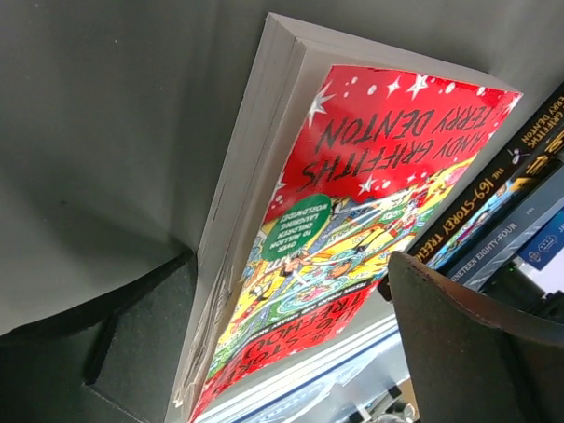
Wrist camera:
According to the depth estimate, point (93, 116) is 9.2cm from the camera.
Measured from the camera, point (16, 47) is 7.5cm away.
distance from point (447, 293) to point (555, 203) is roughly 21.7cm
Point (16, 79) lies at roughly 7.9cm from the camera.
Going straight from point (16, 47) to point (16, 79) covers 0.7cm.
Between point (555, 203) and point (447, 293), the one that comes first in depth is point (447, 293).
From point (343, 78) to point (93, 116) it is 6.3cm.
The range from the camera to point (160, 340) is 10.8cm.
